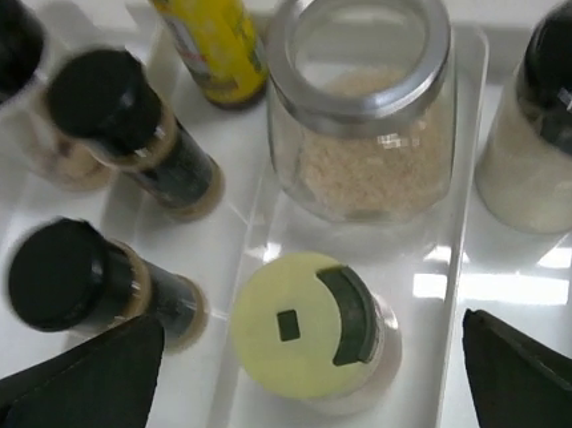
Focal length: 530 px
Query: Which is nearer to the camera, would you say: the slim yellow bottle at <202, 21> or the pale cream-lidded bottle at <307, 327>?
Result: The pale cream-lidded bottle.
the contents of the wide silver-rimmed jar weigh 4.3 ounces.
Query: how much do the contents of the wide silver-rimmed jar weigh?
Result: they weigh 4.3 ounces.
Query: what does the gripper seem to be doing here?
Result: reaching for a container
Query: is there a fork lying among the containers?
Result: no, there's no fork in view.
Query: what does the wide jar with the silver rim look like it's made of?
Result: it looks like clear glass or clear plastic.
